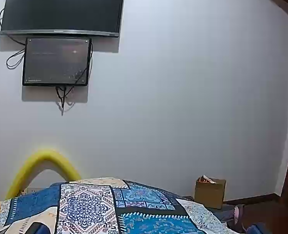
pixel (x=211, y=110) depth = 5.6 feet
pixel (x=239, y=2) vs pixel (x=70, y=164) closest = Pixel (x=70, y=164)
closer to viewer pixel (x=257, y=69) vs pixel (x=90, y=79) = Pixel (x=90, y=79)
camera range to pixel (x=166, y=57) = 5.1 feet
